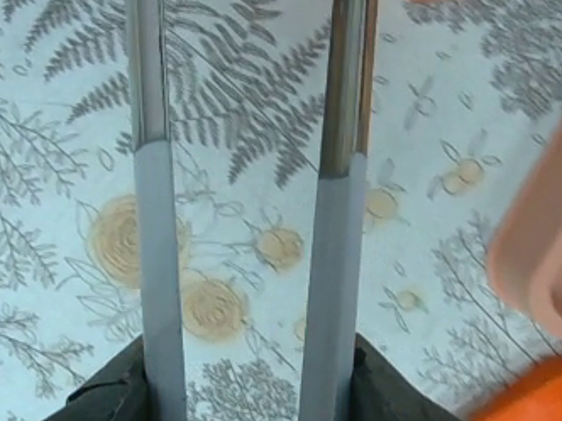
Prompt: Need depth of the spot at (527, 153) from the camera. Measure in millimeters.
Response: I'd estimate 290 mm.

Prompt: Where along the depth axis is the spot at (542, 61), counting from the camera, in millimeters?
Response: That's 281 mm.

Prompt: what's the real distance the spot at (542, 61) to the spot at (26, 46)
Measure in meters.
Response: Roughly 0.195 m in a straight line.

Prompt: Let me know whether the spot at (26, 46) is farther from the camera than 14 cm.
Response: yes

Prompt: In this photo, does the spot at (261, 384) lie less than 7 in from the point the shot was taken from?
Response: no

